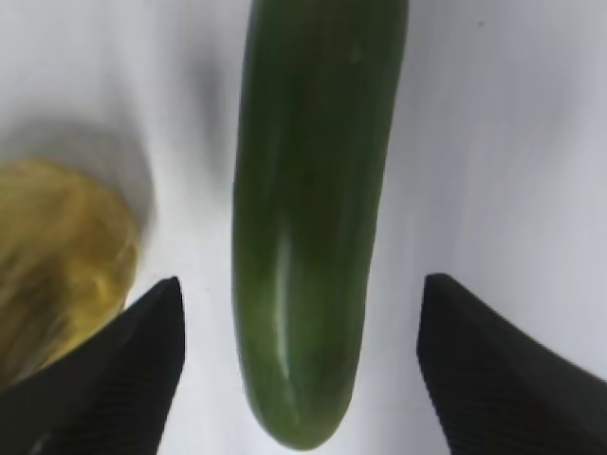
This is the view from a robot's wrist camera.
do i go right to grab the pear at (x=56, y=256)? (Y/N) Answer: N
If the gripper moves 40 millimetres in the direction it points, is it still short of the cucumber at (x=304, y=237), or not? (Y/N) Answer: N
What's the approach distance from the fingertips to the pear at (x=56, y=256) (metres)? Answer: ~0.010 metres
